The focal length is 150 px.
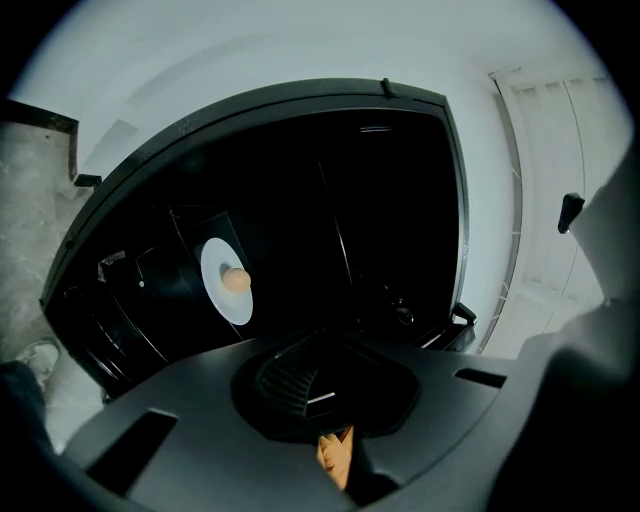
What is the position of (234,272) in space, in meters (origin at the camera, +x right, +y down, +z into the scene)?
(-0.149, 0.030, 0.240)

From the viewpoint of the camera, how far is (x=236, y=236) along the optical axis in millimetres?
388

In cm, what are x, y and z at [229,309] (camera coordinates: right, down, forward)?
(-14.7, 8.7, 21.4)

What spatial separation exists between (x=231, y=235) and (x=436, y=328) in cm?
52.3

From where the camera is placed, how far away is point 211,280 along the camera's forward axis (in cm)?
19.5

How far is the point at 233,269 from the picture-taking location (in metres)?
0.244

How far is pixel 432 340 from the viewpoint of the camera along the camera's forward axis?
20.9cm

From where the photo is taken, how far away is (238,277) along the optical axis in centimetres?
24.1

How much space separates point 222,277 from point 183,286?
0.318m

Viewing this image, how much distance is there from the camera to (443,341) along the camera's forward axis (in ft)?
0.655

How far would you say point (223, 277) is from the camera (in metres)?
0.227

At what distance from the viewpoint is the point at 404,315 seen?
252 millimetres

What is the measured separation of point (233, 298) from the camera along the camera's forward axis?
23.9 cm

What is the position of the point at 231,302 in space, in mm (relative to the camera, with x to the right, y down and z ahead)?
(-152, 80, 229)
